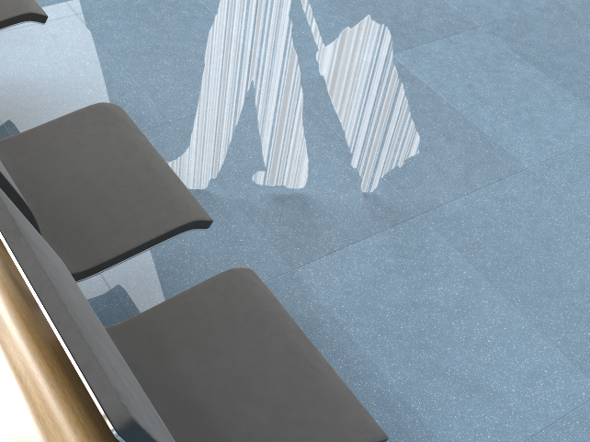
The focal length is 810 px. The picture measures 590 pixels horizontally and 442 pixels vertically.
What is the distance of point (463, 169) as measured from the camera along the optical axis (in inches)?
110

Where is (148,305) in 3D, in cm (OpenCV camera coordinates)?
(-40, 23, 218)

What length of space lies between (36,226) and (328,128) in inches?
57.1

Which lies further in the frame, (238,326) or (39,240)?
(238,326)

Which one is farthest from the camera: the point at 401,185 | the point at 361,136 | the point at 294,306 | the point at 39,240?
the point at 401,185

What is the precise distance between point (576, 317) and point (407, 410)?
64 cm

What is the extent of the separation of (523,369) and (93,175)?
124 cm

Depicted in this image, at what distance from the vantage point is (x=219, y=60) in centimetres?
220

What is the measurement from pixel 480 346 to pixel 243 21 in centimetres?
108

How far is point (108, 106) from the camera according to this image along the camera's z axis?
212cm

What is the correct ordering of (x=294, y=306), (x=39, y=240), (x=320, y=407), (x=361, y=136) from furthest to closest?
1. (x=361, y=136)
2. (x=294, y=306)
3. (x=320, y=407)
4. (x=39, y=240)

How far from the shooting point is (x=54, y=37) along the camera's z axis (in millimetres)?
2996

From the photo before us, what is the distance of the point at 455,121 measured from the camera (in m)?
2.97

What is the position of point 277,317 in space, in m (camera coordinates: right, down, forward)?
(-0.04, 0.20, 1.71)

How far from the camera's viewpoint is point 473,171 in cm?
278

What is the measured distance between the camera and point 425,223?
2.57 m

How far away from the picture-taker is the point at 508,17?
3.55 m

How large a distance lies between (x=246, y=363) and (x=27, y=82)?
1.63 meters

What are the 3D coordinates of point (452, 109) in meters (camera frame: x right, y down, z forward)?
(0.57, -0.41, 3.02)

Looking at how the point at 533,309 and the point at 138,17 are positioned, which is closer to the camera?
the point at 533,309

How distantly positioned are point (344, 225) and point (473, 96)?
91cm

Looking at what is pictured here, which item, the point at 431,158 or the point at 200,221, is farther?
the point at 431,158

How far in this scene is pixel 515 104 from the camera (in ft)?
10.2
